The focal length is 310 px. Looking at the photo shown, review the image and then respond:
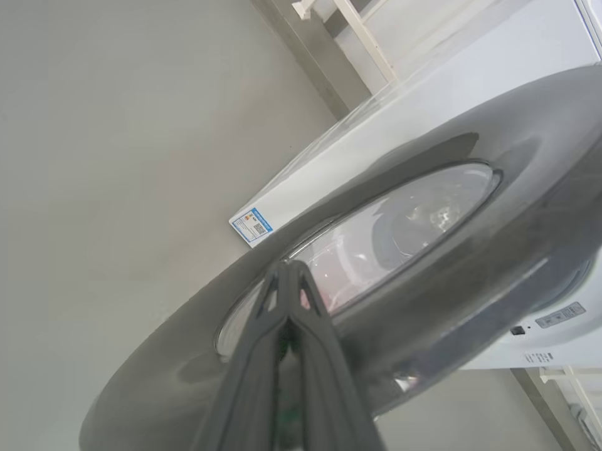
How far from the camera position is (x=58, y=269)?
51.5 centimetres

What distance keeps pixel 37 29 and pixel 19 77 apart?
132 mm

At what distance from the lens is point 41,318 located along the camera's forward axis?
47.9 cm

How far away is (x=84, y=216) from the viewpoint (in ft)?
1.870

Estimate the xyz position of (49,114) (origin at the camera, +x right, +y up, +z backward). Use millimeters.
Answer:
(-502, 222, -566)

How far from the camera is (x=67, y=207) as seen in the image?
0.552 meters

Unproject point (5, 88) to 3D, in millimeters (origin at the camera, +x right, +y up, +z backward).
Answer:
(-557, 259, -521)

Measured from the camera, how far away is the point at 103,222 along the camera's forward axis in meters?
0.592

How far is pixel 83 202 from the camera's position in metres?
0.574

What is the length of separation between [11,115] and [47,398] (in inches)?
19.82

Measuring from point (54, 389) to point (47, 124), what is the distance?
485 millimetres

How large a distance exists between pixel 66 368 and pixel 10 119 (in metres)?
0.461

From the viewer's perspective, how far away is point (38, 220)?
20.15 inches

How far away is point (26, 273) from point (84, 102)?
37.6 cm

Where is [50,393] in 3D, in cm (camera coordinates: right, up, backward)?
(-39.8, -26.9, -45.7)

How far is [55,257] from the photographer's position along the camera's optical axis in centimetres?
51.6

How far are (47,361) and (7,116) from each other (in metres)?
0.446

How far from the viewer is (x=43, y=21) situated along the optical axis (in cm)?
59.6
